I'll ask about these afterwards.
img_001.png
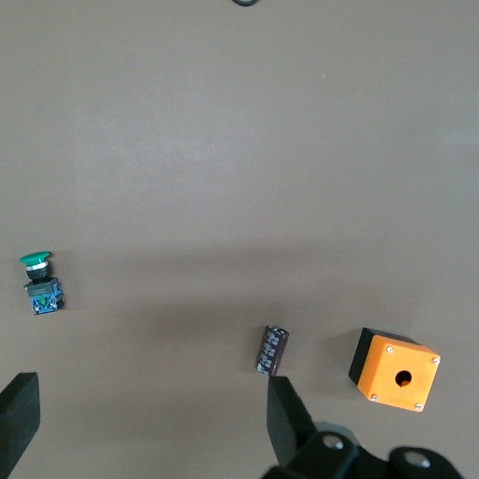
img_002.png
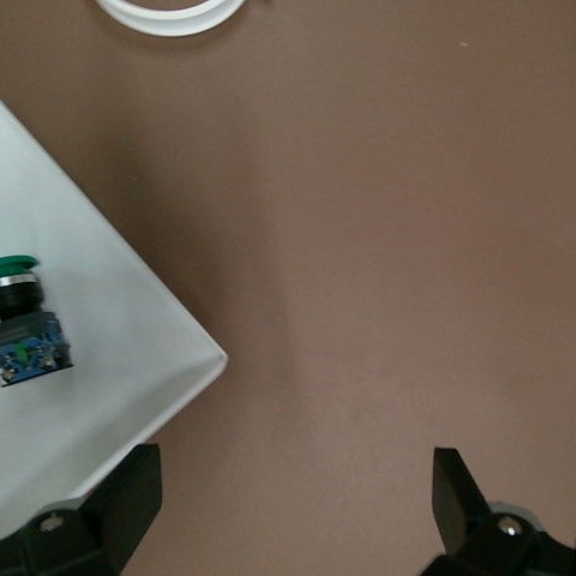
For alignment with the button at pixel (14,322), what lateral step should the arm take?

Probably 7.5 in to the left.

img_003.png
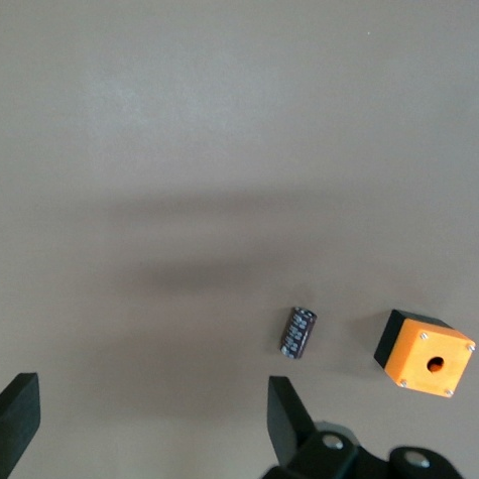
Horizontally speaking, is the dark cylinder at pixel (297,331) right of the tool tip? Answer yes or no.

Yes

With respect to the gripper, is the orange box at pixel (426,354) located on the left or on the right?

Should be right.

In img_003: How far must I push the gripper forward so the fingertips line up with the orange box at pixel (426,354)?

The orange box at pixel (426,354) is 11.4 in ahead.

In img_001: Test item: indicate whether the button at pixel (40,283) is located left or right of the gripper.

Left, that's it.

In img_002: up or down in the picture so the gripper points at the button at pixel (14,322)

Head up to aim at the button at pixel (14,322).

